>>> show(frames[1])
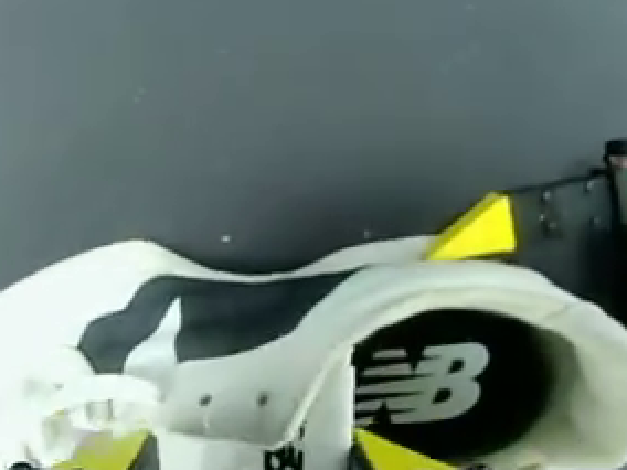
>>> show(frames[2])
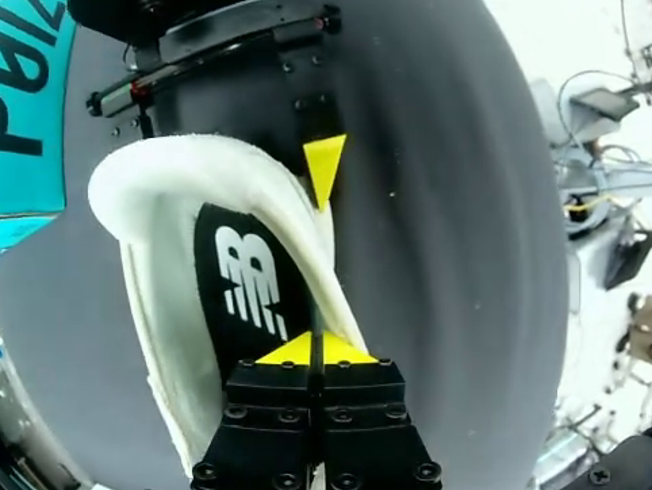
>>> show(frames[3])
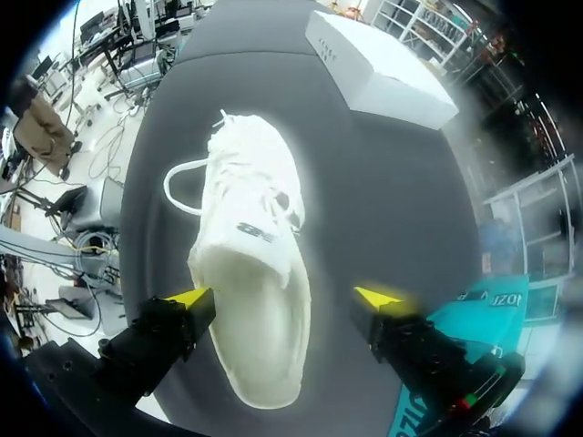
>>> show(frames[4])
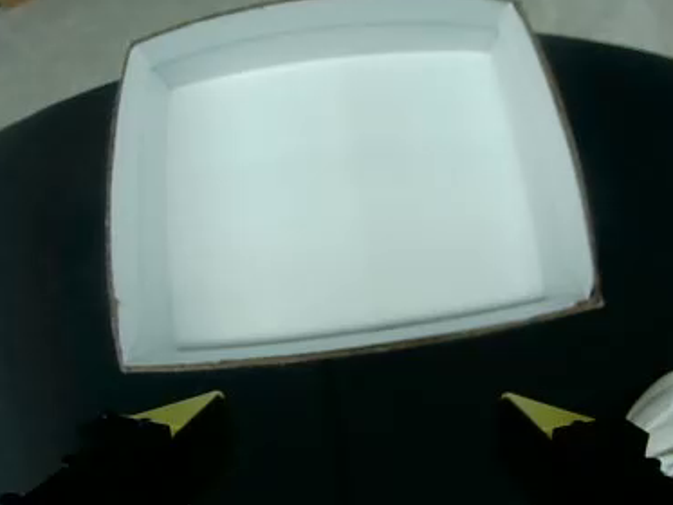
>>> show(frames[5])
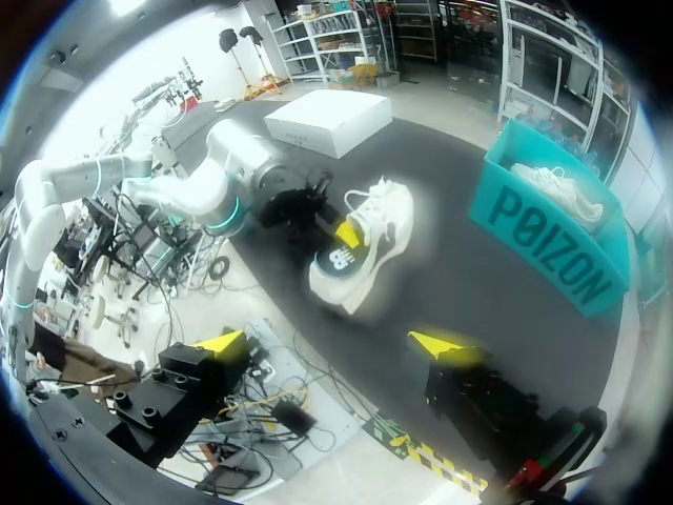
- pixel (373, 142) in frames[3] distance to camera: 284 mm
